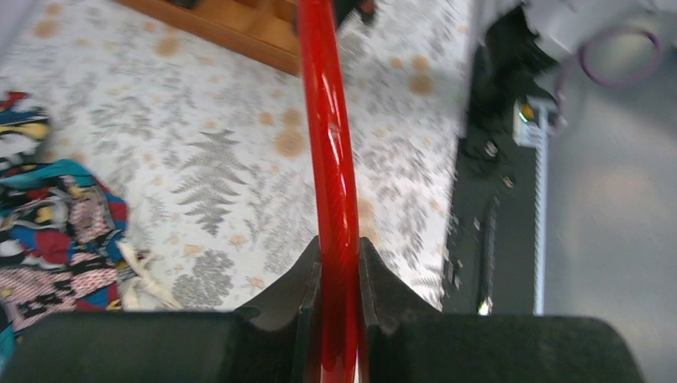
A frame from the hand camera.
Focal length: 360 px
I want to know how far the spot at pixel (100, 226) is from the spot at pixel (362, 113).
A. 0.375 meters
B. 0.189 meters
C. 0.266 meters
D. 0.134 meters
A
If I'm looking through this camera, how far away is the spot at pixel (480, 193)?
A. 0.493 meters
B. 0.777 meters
A
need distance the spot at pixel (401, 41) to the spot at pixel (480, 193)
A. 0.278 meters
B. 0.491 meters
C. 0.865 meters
A
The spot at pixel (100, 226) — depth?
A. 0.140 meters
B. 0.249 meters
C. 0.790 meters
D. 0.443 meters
D
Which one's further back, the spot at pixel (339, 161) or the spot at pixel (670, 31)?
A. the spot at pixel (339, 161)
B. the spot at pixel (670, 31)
B
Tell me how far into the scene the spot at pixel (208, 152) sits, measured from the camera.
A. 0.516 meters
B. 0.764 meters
A
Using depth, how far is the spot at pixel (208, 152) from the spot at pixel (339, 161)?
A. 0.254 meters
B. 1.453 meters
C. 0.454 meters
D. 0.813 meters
C
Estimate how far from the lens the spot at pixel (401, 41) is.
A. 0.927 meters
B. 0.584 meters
B
